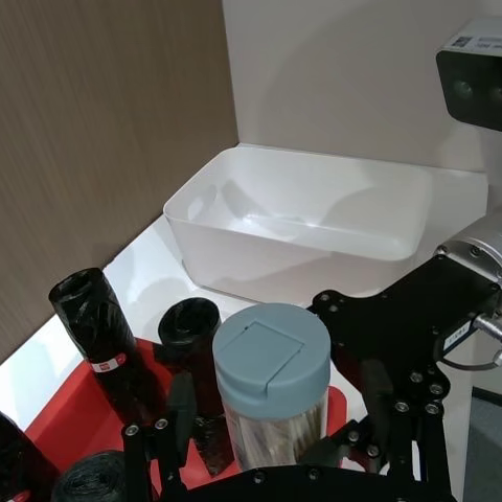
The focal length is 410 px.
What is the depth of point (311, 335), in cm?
17.3
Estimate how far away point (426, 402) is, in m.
0.18
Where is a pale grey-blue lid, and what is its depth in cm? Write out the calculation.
Position in the image: (272, 347)
Opposite edges: (271, 303), (271, 418)
Span in the image = 418 - 303 = 115 px
Physical span: about 4.9 cm
Distance from the camera = focal length * physical span / span in the image = 410 * 4.9 / 115 = 17.5 cm
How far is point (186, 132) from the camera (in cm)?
71.6
